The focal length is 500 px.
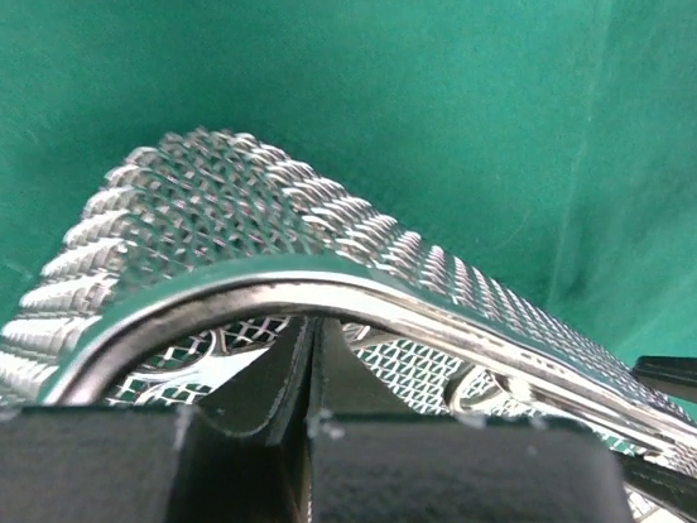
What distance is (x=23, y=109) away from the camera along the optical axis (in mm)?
95

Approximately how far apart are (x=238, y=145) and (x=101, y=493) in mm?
87

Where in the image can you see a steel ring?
(485,388)

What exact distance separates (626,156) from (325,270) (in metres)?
0.14

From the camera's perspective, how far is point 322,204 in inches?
3.89

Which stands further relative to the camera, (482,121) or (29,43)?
(482,121)

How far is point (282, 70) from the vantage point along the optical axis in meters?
0.11

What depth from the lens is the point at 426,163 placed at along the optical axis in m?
0.14

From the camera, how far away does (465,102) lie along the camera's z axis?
0.436ft

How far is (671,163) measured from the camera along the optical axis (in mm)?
182

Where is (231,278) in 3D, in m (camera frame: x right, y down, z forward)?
(-0.018, 0.003, 0.076)

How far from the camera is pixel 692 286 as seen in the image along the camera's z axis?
0.802 feet

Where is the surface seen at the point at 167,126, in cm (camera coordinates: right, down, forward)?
(-4.0, -2.9, 10.7)

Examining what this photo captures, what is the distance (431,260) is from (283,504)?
63 mm

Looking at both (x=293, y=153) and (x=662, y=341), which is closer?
(x=293, y=153)

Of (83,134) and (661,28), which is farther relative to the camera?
(661,28)

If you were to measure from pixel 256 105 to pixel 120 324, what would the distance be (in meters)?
0.06

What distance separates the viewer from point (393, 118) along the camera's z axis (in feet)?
0.42
